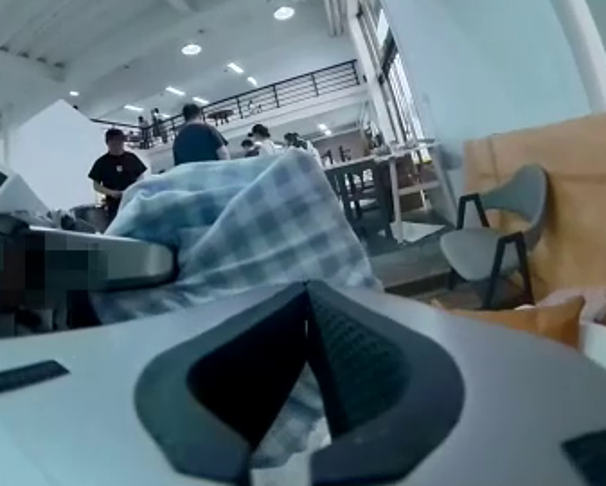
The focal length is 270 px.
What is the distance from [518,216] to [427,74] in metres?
1.61

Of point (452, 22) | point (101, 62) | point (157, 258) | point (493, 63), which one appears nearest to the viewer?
point (157, 258)

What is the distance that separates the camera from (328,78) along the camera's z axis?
3.83 m

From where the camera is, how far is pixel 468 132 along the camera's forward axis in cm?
170.0

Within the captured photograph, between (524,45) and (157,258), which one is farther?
(524,45)

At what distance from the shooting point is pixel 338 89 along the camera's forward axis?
12.632 ft

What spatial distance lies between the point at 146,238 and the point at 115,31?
313.3cm

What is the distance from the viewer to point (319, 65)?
12.272 ft

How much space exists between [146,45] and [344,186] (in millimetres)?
2374

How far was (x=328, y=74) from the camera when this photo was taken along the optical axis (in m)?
3.80

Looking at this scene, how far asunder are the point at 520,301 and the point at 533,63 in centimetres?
125.5

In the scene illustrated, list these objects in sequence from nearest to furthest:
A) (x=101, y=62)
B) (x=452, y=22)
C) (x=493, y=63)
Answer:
1. (x=493, y=63)
2. (x=452, y=22)
3. (x=101, y=62)

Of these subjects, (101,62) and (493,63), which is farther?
(101,62)

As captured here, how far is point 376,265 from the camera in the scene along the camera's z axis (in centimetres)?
212.7

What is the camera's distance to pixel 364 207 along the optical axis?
2780 mm

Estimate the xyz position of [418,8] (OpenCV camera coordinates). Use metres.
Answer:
(1.015, -1.907, 1.610)

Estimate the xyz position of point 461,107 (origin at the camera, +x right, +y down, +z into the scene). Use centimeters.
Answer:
(121.0, -94.4, 168.0)

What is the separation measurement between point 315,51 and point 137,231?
4.60 metres

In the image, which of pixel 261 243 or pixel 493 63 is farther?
pixel 493 63

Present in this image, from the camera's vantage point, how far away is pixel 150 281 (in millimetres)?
154

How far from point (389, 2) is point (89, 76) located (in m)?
3.47

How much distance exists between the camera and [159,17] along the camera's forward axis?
67.43 inches

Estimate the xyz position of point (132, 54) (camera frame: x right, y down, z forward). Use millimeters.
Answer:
(-1737, -1716, 1967)
